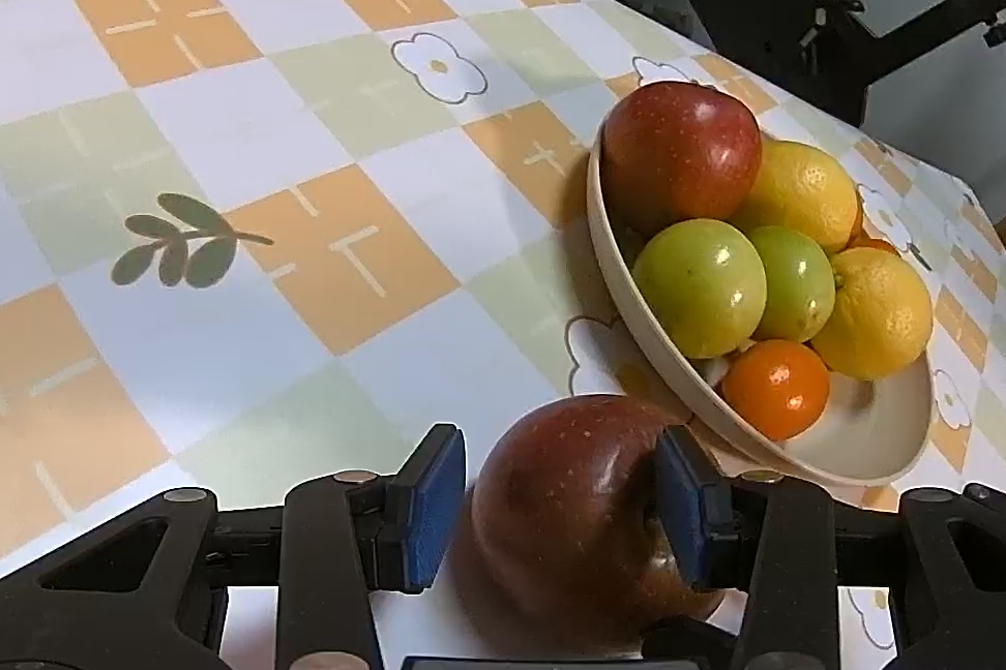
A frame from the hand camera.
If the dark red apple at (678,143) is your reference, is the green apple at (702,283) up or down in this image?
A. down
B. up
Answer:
A
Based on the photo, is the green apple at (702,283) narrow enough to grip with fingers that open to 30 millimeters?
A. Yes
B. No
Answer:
B
